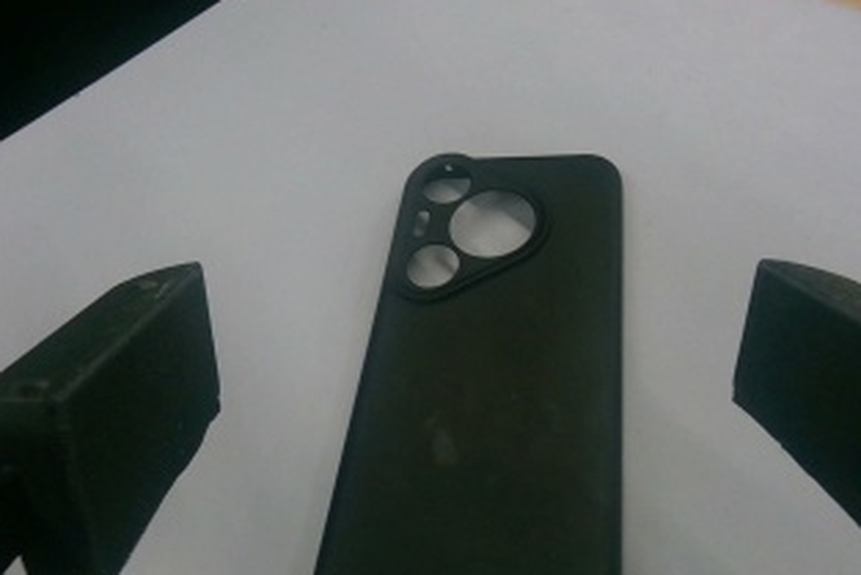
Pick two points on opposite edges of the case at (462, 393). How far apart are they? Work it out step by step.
Physical span: about 7.5 cm
Endpoints: (358, 393), (620, 393)
Span in the image = 620 - 358 = 262 px
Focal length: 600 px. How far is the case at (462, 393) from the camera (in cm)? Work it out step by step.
Distance from the camera = focal length * physical span / span in the image = 600 * 7.5 / 262 = 17.2 cm
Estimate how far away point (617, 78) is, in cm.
24.3
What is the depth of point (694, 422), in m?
0.165
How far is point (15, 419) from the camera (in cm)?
6.0
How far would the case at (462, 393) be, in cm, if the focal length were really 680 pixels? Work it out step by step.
Distance from the camera = focal length * physical span / span in the image = 680 * 7.5 / 262 = 19.5 cm
